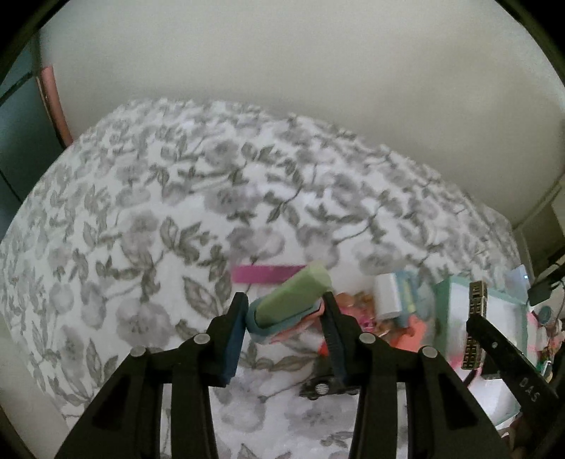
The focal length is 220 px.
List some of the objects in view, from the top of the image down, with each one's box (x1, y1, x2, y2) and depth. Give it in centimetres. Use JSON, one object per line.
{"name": "pink rectangular block", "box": [231, 265, 305, 284], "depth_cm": 22.4}
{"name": "orange toy piece", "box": [390, 314, 427, 352], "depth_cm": 18.8}

